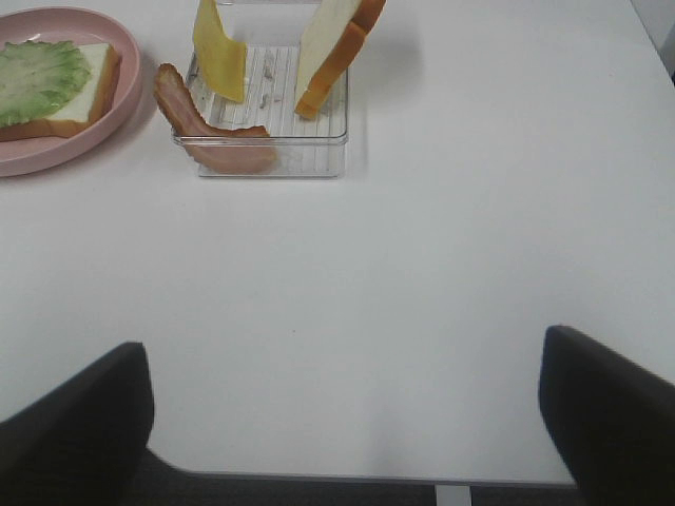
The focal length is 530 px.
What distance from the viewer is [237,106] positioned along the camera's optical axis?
47.5 cm

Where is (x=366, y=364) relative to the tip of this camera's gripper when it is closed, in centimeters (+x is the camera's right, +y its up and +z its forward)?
(1.9, -5.4, 22.1)

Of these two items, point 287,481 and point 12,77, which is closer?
point 287,481

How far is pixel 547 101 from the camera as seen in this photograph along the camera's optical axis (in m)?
0.476

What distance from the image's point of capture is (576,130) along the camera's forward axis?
45.6cm

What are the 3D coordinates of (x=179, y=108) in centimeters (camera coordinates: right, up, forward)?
(-11.6, 9.2, 38.9)

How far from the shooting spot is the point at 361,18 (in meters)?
0.383

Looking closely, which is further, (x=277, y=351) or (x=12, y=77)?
(x=12, y=77)

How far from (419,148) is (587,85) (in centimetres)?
17.7

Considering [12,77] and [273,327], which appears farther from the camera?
[12,77]

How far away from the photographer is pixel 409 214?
40.8 cm

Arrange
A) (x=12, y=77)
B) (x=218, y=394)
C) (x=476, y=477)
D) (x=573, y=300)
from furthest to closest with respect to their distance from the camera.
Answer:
(x=12, y=77) → (x=573, y=300) → (x=218, y=394) → (x=476, y=477)

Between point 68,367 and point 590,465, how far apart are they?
1.085 ft

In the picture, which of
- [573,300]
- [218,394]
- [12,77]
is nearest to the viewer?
[218,394]

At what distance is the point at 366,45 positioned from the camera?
52.4 cm

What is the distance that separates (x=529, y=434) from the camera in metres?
0.316

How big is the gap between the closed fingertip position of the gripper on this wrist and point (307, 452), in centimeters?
21.6

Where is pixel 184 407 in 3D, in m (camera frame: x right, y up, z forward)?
(-0.095, -0.108, 0.328)

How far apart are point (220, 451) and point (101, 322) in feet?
0.406

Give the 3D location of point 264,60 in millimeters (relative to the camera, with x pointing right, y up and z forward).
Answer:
(-71, 167, 512)

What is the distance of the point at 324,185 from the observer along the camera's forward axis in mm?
426

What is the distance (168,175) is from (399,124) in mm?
201

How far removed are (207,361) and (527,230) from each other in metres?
0.250

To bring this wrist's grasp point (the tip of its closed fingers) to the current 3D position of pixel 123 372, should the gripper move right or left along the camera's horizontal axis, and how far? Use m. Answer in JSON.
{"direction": "left", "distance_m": 0.042}

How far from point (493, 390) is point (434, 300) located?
0.069 m

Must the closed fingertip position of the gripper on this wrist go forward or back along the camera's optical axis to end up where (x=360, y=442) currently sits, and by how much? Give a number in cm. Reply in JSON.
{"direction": "forward", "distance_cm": 19.4}

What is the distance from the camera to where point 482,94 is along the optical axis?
0.484m
